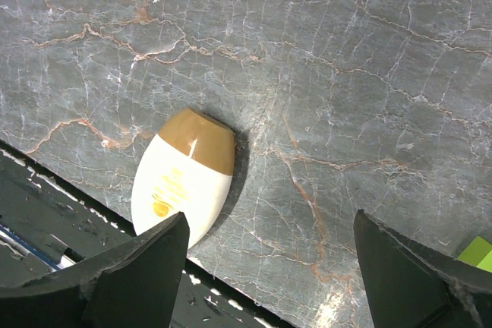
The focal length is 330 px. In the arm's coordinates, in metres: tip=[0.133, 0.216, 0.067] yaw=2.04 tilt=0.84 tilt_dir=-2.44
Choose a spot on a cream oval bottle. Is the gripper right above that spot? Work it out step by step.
Cream oval bottle: at (184, 170)
Where the gripper would land: (296, 203)
Offset right in the picture: about -0.062 m
Offset up in the picture: about 0.021 m
Picture right, in the arm's axes = (cos(yaw), sin(yaw)) = (cos(2.04), sin(2.04)) = (-0.452, 0.892)
Picture up, in the arm's axes = (-sin(yaw), cos(yaw)) = (-0.892, -0.452)
Move = offset right * picture right + offset up * picture up = -0.062 * (-0.452, 0.892) + 0.021 * (-0.892, -0.452) = (0.009, -0.065) m
Target = tip + move = (0.133, 0.216) + (0.009, -0.065) = (0.142, 0.151) m
Length of the move = sqrt(0.009^2 + (-0.065)^2) = 0.066 m
Lined up (within 0.02 m)? 0.066 >= 0.02, so no
